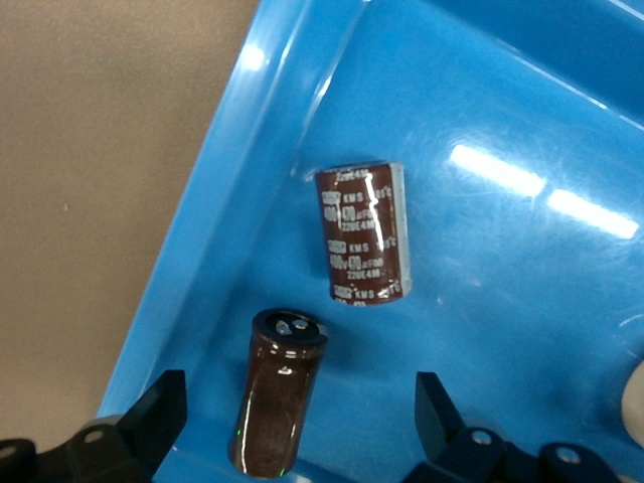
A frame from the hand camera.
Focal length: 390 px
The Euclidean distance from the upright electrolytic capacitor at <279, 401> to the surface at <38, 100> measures 5.7 inches.
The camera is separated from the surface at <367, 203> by 4.7 inches.
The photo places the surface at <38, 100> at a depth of 5.7 inches.
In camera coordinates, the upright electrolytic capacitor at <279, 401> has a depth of 5.6 inches.
